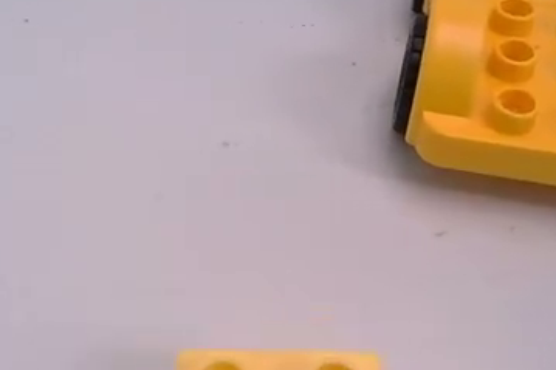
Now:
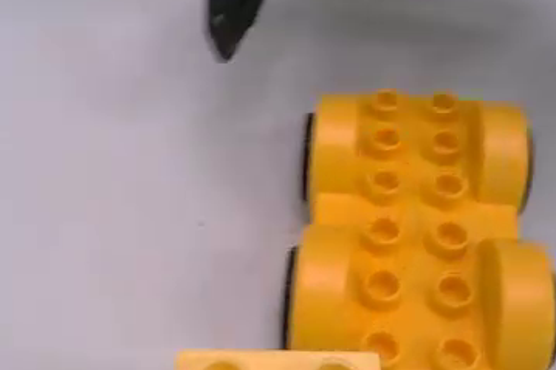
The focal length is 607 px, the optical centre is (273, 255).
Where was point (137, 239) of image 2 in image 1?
[234, 34]
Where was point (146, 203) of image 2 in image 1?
[244, 5]
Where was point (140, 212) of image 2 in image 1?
[237, 12]
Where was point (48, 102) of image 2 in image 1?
out of view
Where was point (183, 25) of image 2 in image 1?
out of view
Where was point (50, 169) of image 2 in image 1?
out of view
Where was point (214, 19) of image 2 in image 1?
out of view
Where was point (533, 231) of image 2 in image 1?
out of view
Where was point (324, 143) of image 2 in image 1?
out of view
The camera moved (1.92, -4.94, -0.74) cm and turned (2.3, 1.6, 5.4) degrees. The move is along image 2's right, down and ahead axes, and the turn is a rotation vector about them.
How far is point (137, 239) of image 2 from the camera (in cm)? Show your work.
In image 1: (234, 34)
Lens distortion: small
Corrected for the turn = (234, 34) rotated by (-2.3, -1.6, -5.4) degrees = (198, 66)
Disparity in y = 66 - 239 = -173 px
Pixels from centre = 66 - 255 = -189 px
Depth = (focal length * move down - pixels from centre * move ahead) / disparity = (607 * (-4.94) - (-189) * (-0.74)) / (-173) = (-2998.58 - 139.86) / (-173) = -3138.44 / (-173) = 18.1 cm
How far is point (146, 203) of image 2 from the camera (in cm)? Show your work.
In image 1: (244, 5)
Lens distortion: small
Corrected for the turn = (244, 5) rotated by (-2.3, -1.6, -5.4) degrees = (206, 37)
Disparity in y = 37 - 203 = -166 px
Pixels from centre = 37 - 255 = -218 px
Depth = (focal length * move down - pixels from centre * move ahead) / disparity = (607 * (-4.94) - (-218) * (-0.74)) / (-166) = (-2998.58 - 161.32) / (-166) = -3159.9 / (-166) = 19.0 cm
